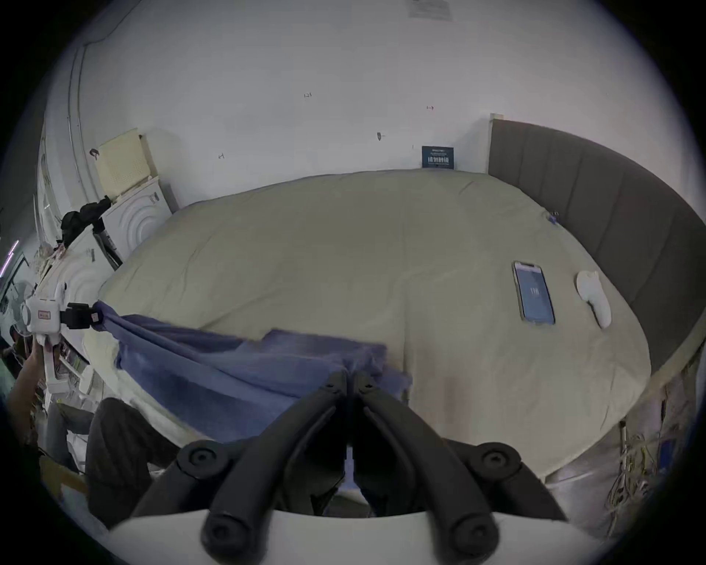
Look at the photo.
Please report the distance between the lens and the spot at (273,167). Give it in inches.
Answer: Approximately 41.0 inches.
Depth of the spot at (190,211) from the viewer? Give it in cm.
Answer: Approximately 101.8 centimeters.
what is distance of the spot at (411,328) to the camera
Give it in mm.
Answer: Approximately 288 millimeters.
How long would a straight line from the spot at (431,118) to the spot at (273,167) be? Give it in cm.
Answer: Approximately 90.9 centimeters.
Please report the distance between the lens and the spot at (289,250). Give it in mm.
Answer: Approximately 469 millimeters.
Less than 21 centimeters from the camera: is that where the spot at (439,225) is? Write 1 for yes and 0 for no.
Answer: 0
